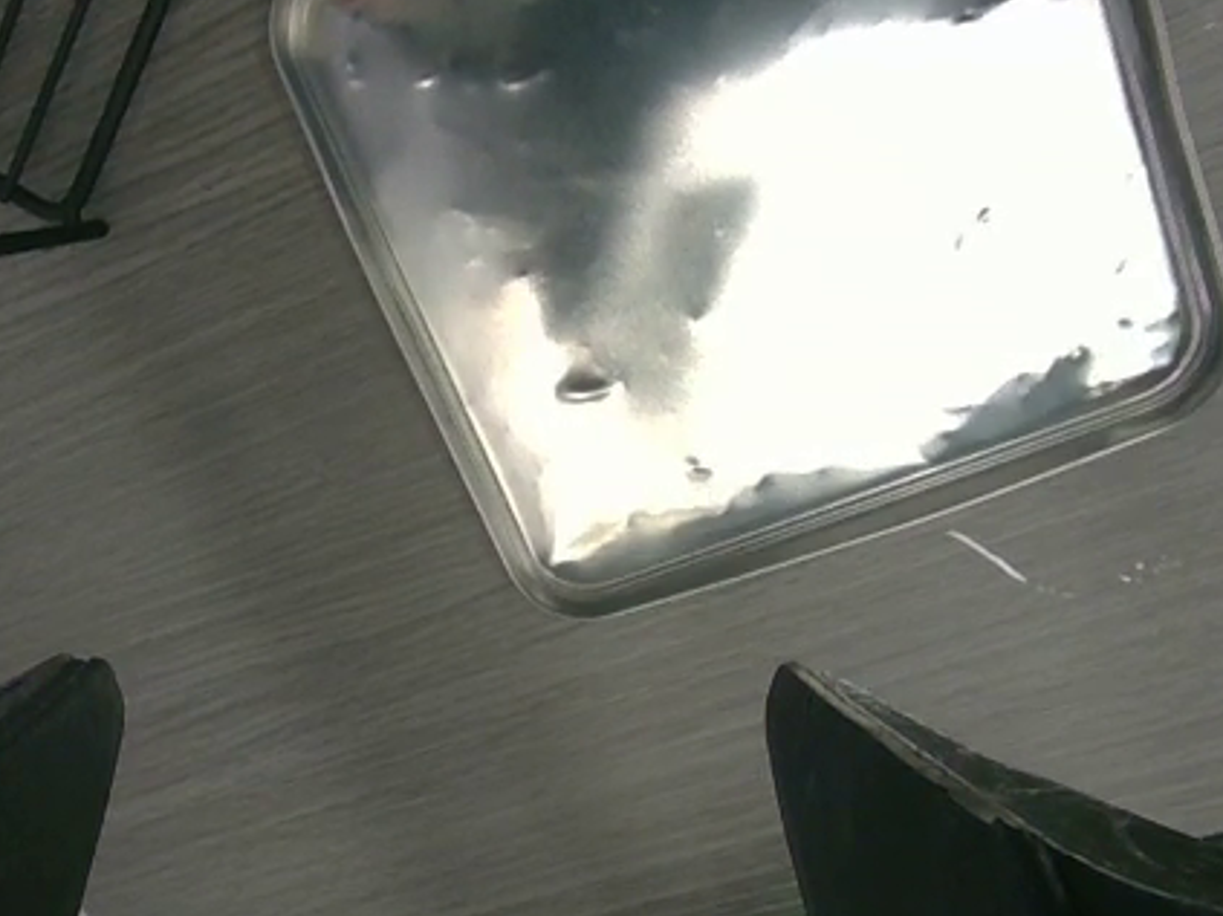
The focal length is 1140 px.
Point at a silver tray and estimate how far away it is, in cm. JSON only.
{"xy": [782, 215], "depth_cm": 27.7}
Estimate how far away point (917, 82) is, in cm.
26.2
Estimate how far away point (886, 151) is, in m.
0.268
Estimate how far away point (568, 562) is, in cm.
31.9
